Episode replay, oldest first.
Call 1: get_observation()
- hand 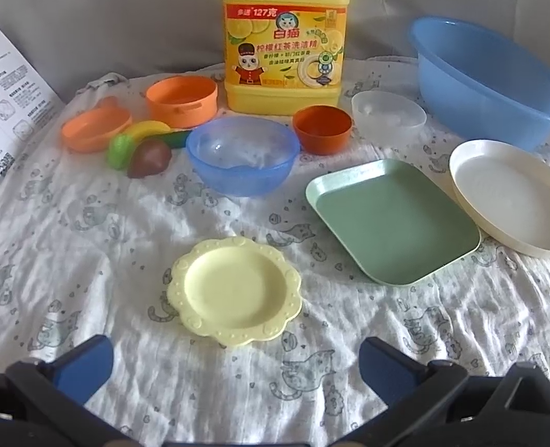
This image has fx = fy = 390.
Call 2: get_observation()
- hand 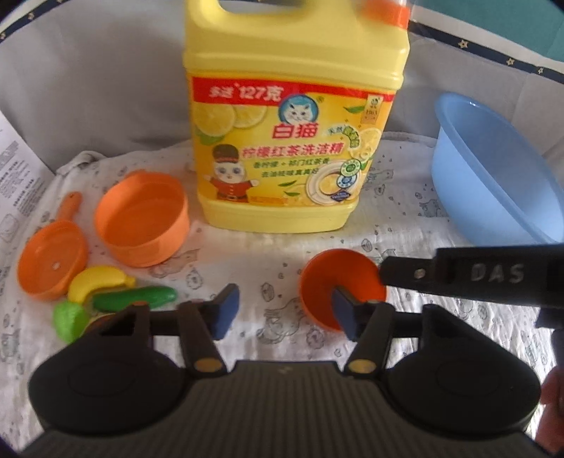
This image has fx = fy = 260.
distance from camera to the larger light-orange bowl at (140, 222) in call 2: 0.228 m
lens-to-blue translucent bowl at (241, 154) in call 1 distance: 0.397 m
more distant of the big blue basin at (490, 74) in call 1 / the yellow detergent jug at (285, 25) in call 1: The big blue basin
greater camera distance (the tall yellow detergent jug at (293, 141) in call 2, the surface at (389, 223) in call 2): The surface at (389, 223) in call 2
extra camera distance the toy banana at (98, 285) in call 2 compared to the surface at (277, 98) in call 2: 0.025 m
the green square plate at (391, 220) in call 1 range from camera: 0.353 m
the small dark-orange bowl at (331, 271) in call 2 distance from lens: 0.196 m
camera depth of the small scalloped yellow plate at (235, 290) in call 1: 0.286 m
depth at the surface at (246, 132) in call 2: 0.165 m
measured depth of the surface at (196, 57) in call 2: 0.127 m
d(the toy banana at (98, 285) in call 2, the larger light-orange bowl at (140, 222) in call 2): 0.078 m
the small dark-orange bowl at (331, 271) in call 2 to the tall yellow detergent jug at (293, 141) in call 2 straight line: 0.100 m
